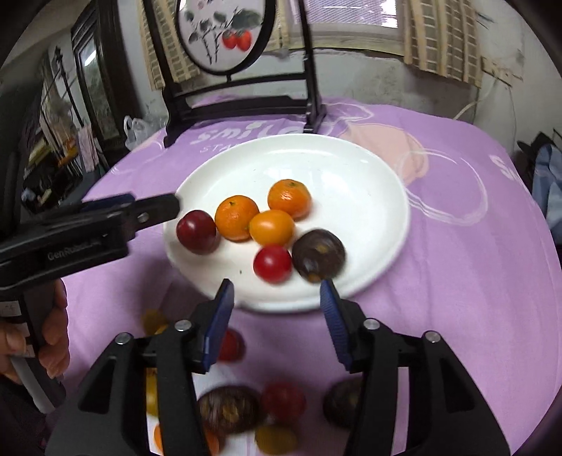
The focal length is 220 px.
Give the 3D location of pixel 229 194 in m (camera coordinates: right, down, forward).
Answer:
(-0.062, -0.043, 0.264)

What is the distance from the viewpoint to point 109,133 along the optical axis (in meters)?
1.163

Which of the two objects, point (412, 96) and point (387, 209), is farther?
point (412, 96)

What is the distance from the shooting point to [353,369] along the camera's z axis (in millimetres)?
64

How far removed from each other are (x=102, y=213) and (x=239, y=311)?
0.130 meters

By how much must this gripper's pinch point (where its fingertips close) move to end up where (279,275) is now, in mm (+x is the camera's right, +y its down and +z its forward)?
(-1, -2, 29)

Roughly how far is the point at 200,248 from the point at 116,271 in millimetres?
138

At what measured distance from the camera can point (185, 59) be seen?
2.506 feet

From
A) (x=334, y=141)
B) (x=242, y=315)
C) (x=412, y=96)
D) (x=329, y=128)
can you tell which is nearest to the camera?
(x=242, y=315)

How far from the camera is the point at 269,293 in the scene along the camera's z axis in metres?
0.164

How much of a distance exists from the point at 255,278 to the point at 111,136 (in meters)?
1.798

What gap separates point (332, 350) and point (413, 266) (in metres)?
0.105

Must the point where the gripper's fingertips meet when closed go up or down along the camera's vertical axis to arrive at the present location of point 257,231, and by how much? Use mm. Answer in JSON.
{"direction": "up", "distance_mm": 35}

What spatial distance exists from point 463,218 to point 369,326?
0.695 feet

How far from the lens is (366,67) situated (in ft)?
2.196

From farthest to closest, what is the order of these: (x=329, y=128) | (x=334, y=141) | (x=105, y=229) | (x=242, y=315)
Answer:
(x=329, y=128), (x=334, y=141), (x=242, y=315), (x=105, y=229)

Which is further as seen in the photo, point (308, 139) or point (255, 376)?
point (308, 139)

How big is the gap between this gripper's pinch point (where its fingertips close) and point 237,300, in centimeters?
3.4

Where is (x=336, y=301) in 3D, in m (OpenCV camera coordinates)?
(0.027, 0.033, 0.094)

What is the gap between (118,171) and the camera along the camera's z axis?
0.378 meters

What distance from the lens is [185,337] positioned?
6.8 cm

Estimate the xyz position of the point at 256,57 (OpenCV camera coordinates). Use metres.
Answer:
(-0.038, -0.294, 0.282)

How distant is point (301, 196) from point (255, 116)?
1.058 feet

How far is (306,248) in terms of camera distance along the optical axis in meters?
0.164

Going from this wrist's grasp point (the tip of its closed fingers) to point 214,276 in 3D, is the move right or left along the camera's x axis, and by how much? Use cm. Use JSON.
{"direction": "left", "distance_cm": 5.6}

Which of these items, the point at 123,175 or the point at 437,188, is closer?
the point at 437,188

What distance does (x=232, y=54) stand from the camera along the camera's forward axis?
0.980 ft
